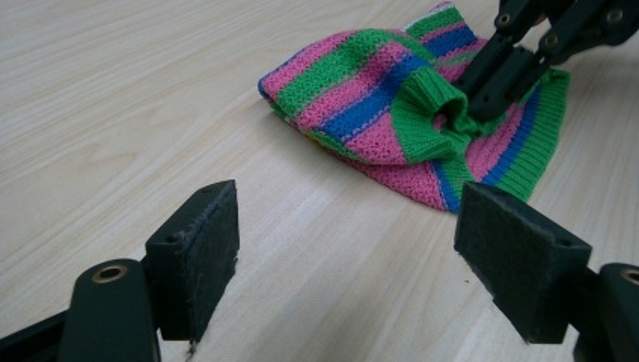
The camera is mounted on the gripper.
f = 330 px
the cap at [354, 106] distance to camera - 17.1 centimeters.
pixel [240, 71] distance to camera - 22.4 centimeters.
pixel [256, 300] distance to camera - 13.5 centimeters.
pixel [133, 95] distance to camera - 20.4 centimeters.
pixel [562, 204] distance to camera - 17.3 centimeters.
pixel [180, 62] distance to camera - 22.7 centimeters.
